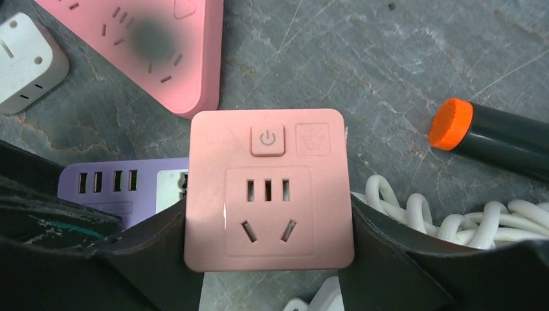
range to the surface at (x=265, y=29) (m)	0.209
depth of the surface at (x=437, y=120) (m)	0.185
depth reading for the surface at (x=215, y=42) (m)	0.184
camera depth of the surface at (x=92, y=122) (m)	0.205
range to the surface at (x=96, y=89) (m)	0.208
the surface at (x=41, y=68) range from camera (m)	0.195
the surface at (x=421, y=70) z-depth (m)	0.199
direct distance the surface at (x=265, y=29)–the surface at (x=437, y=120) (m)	0.137
